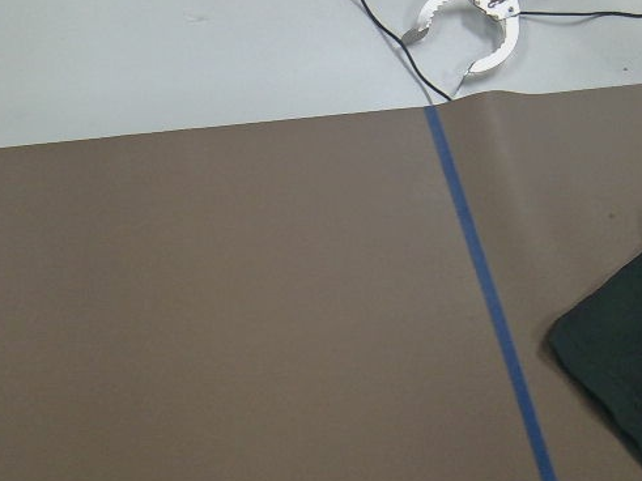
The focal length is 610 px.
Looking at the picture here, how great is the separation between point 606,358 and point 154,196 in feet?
1.08

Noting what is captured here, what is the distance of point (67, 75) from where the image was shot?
56.3 cm

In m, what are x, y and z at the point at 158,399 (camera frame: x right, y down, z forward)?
(-0.097, 0.095, 0.362)

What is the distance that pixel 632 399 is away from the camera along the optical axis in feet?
1.35

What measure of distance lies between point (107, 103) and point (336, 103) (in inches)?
8.43

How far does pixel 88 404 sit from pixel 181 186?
15.5 centimetres

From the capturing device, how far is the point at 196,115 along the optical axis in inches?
22.41

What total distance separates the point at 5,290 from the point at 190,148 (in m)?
0.15

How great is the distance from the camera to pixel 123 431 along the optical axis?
35.1 centimetres

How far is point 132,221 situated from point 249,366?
12.5 cm

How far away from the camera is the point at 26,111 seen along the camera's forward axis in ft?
1.77

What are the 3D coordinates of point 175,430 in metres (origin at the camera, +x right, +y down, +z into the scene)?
(-0.086, 0.113, 0.356)

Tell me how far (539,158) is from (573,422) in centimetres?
20.4

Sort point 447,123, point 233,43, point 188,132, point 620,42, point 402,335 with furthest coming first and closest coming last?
point 620,42 > point 233,43 > point 447,123 > point 188,132 > point 402,335

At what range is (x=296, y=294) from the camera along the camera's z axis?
0.40m

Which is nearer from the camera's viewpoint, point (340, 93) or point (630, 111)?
point (630, 111)

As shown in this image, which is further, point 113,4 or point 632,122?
point 113,4

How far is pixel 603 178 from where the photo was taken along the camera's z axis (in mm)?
487

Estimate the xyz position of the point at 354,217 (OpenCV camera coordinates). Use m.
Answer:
(0.024, -0.016, 0.435)

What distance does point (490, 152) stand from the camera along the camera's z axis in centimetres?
47.7

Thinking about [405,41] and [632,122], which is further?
[405,41]

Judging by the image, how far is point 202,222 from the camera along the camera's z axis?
414 millimetres

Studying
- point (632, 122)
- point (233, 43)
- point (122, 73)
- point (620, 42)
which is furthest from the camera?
point (620, 42)
